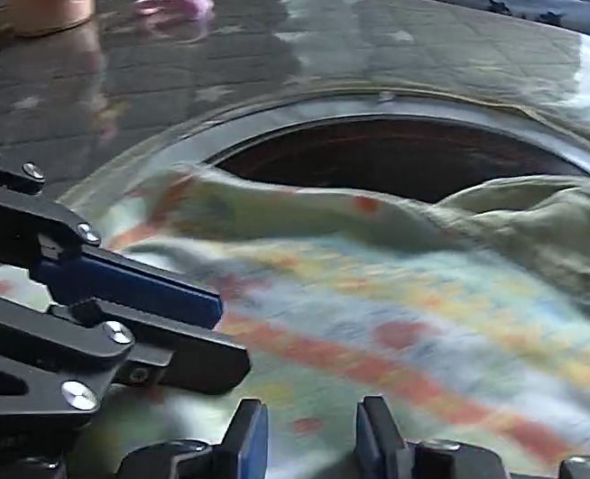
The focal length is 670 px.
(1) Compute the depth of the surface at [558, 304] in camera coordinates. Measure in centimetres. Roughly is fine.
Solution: 22 centimetres
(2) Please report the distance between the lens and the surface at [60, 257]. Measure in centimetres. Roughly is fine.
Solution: 18 centimetres
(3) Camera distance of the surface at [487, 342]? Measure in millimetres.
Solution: 202 millimetres
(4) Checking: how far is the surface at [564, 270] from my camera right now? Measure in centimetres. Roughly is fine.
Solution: 24 centimetres
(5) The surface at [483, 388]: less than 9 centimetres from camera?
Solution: no
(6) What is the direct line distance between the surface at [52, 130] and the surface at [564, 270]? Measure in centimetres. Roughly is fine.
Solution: 31 centimetres
